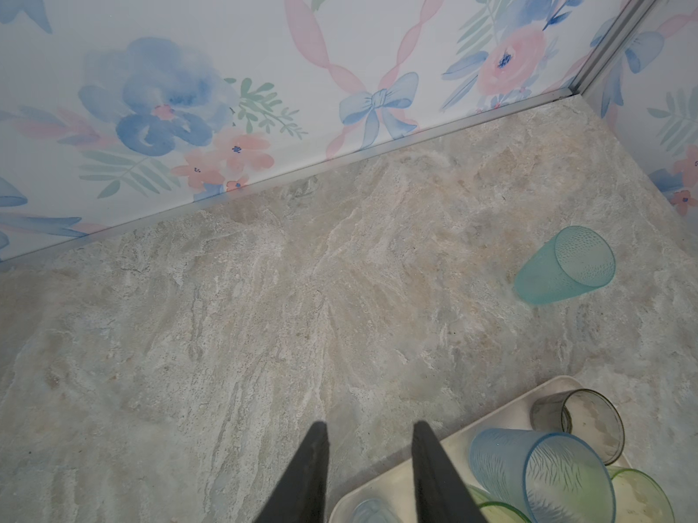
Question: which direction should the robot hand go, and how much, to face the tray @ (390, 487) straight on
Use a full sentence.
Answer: Pointing the fingers straight at the tray calls for a shift of 2.0 cm right and 30.1 cm down.

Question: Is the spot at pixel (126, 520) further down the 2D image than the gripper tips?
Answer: Yes.

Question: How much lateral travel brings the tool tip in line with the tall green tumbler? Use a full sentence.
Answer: For the fingers to line up with the tall green tumbler, the hand should shift 24.3 cm right.

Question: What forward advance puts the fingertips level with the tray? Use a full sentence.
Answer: The fingertips would draw level with the tray after a forward move of 14.4 cm.

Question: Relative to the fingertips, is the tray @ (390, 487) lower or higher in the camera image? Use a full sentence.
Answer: In the camera image, the tray @ (390, 487) appears lower than the fingertips.

